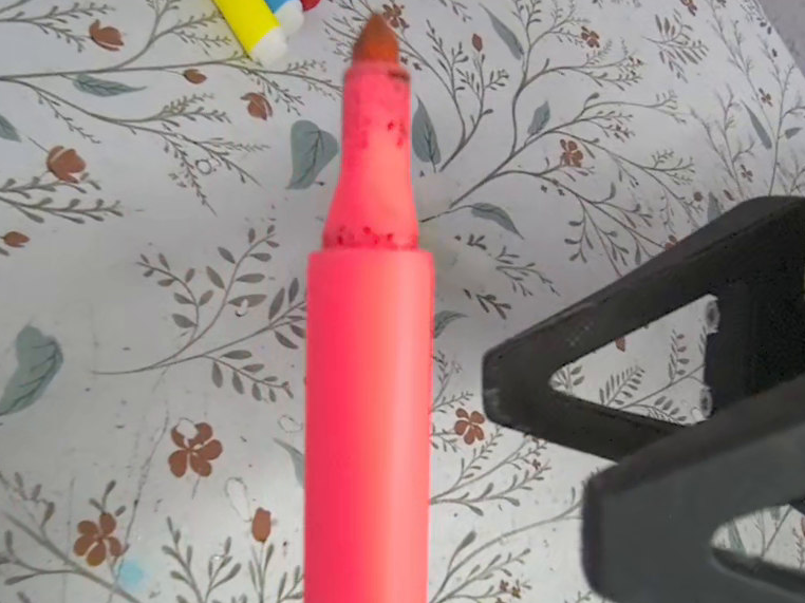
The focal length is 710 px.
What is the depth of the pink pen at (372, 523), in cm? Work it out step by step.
Real size ≈ 1.4 cm
Endpoints: (305, 522), (427, 524)
Size in pixels = sqrt((427 - 305)^2 + (524 - 522)^2) = 122 px
Distance from the camera = focal length * real size / size in pixels = 710 * 1.4 / 122 = 8.1 cm
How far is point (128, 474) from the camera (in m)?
0.202
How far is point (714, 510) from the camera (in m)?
0.090
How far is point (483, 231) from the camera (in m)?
0.304
